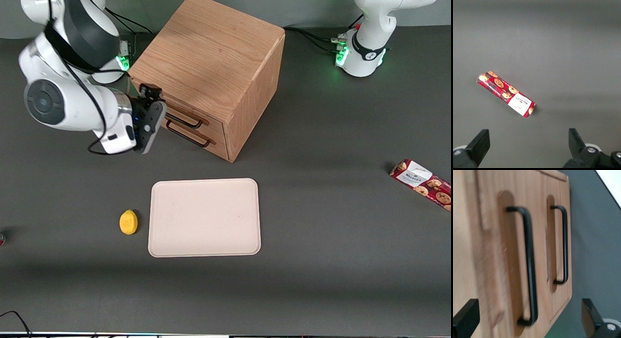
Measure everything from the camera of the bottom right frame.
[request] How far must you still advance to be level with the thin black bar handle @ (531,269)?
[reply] about 7.7 centimetres
